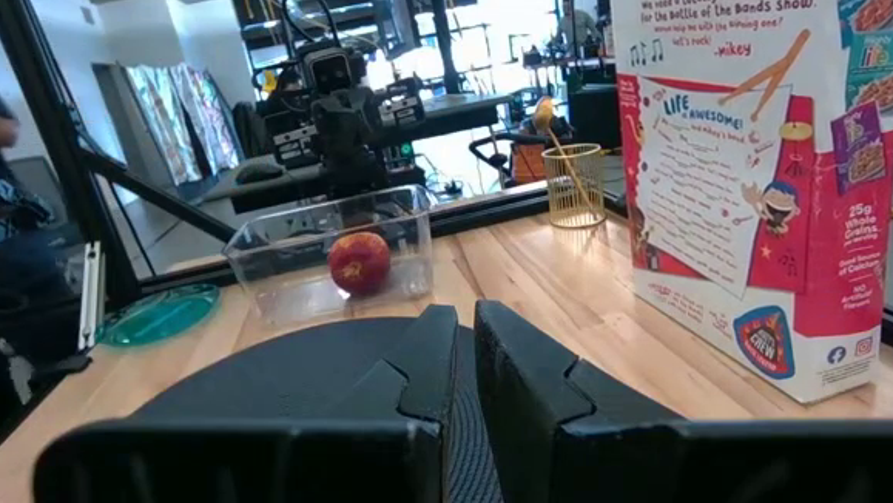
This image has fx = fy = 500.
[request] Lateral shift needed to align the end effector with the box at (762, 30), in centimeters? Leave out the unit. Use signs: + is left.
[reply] -18.3
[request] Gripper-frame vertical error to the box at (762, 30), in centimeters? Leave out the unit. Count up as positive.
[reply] 6.2
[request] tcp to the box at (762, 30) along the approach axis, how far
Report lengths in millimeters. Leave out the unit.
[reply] 207
